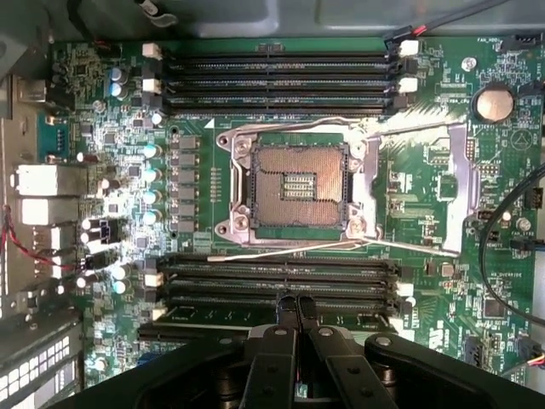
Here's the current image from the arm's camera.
I'd like to know the distance between the CPU socket seen at (294, 184) and the surface at (56, 207). In centimeters, please.
Answer: Roughly 14.3 cm in a straight line.
If I'm looking through this camera, how far away is the surface at (56, 207) in centimeters?
Answer: I'd say 19.8 cm.
Camera distance of the surface at (433, 19) in centimeters?
Answer: That's 18.2 cm.
